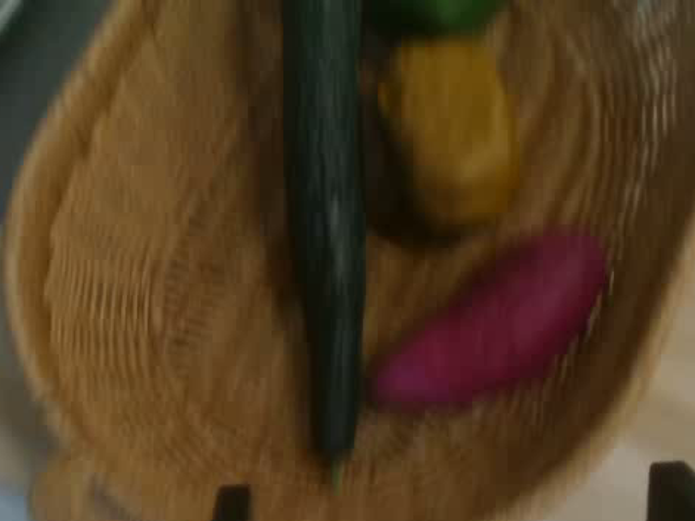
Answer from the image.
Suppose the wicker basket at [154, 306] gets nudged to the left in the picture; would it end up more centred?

No

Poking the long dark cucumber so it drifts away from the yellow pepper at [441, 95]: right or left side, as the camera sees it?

Right

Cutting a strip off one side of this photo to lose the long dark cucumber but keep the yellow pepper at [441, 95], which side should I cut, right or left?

Left

